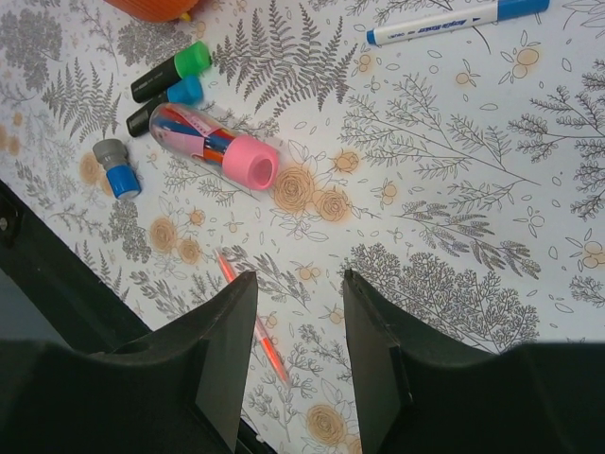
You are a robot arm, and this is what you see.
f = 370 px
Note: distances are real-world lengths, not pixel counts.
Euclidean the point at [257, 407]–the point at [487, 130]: 13.0in.
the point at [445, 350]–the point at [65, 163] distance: 21.6in.
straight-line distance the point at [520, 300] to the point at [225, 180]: 10.9in.
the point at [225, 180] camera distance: 14.7in.
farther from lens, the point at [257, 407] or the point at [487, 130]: The point at [257, 407].
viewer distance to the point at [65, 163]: 19.2in.
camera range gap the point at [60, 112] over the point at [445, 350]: 16.2in.
